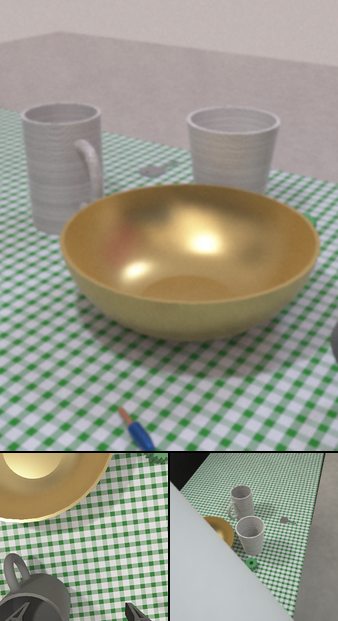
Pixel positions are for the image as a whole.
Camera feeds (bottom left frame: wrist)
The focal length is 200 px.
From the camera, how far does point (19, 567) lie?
0.767 ft

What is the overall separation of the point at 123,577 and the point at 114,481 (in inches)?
4.94

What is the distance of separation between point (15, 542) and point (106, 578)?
129 mm

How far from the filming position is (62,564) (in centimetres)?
26.1

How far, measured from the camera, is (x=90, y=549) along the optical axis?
26.1 cm

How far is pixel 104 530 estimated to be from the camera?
0.260m

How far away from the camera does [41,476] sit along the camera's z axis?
249 mm

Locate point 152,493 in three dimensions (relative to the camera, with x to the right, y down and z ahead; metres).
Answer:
(0.088, -0.056, 0.259)

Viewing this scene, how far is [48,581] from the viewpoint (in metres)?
0.233

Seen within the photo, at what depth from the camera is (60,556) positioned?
26.0cm

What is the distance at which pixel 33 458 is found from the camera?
0.812 ft

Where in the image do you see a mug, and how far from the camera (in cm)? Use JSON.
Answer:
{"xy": [33, 588], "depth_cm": 19.9}

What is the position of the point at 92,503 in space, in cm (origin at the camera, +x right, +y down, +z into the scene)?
(1.0, -4.3, 25.7)
